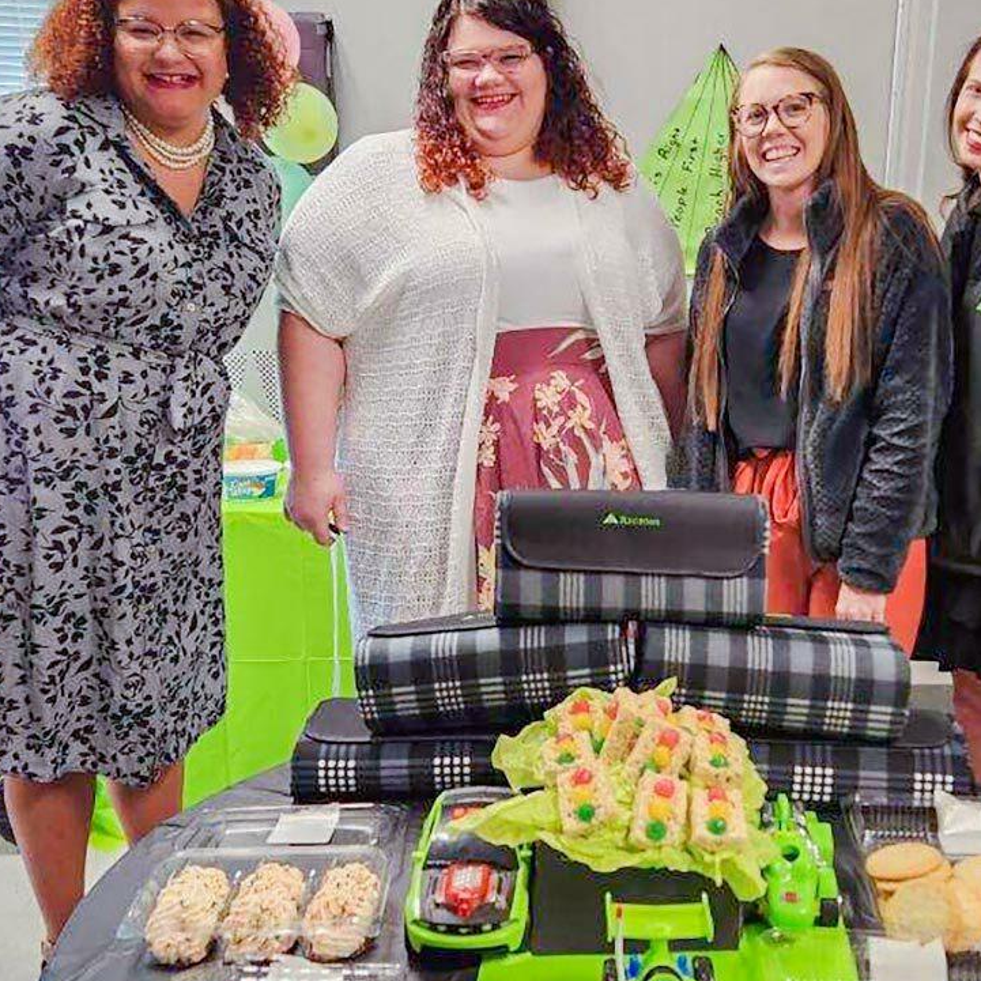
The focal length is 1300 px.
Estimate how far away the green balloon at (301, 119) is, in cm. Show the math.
Edges: (318, 88), (277, 157)
True size ≈ 18.7 cm
Apparent size = sqrt((318 - 277)^2 + (157 - 88)^2) = 80 px
Depth = focal length * true size / apparent size = 1300 * 18.7 / 80 = 303.9 cm
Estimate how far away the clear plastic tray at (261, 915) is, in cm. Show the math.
Edges: (132, 917), (386, 909)
True size ≈ 23.5 cm
Apparent size = sqrt((386 - 132)^2 + (917 - 909)^2) = 254 px
Depth = focal length * true size / apparent size = 1300 * 23.5 / 254 = 120.3 cm
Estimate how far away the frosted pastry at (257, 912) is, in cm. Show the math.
Edges: (262, 863), (262, 962)
True size ≈ 8.5 cm
Apparent size = 962 - 863 = 99 px
Depth = focal length * true size / apparent size = 1300 * 8.5 / 99 = 111.6 cm
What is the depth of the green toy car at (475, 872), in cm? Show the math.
Edges: (475, 787), (476, 958)
True size ≈ 14.7 cm
Apparent size = sqrt((476 - 475)^2 + (958 - 787)^2) = 171 px
Depth = focal length * true size / apparent size = 1300 * 14.7 / 171 = 111.8 cm
